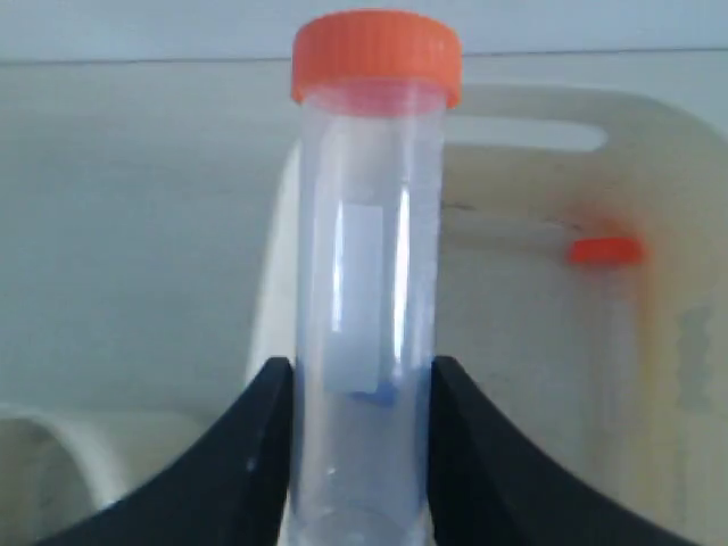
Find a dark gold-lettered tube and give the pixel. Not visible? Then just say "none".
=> none
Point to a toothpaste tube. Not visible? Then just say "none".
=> none
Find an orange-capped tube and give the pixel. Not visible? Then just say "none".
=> (370, 226)
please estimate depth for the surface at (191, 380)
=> The surface at (191, 380) sits 36.7 cm from the camera.
